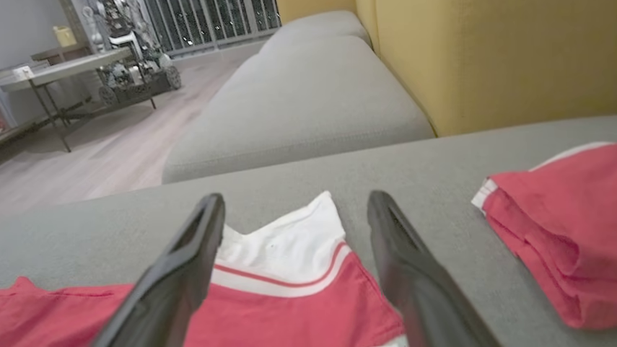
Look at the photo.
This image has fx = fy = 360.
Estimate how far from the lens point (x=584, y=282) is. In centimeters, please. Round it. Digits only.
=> 22
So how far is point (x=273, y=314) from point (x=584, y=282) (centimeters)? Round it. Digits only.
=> 20
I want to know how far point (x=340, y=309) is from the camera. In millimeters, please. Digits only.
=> 242
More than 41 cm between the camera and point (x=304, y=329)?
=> no
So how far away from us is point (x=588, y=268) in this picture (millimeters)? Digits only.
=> 212
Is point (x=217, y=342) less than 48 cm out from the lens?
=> yes
